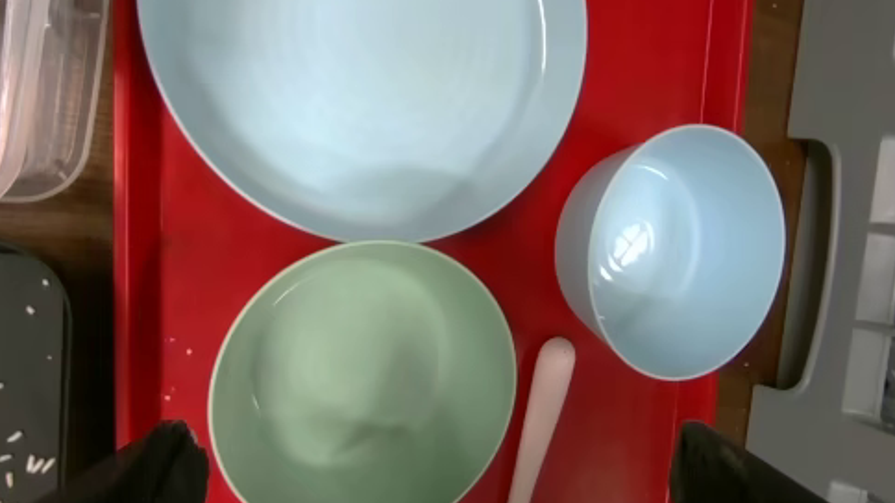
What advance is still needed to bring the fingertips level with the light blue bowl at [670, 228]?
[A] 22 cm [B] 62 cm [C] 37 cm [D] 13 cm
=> [A]
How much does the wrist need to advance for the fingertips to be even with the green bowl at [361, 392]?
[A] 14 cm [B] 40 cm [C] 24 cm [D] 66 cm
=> [A]
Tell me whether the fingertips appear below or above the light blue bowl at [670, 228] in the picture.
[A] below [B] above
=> [A]
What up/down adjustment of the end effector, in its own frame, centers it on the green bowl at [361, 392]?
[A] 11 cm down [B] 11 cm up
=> [A]
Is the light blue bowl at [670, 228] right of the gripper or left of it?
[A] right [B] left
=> [A]
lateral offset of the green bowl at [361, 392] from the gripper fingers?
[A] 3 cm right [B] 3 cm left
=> [B]
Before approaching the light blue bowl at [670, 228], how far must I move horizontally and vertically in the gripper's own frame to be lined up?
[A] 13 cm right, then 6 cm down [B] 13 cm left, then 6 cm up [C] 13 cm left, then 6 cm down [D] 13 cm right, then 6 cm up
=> [A]
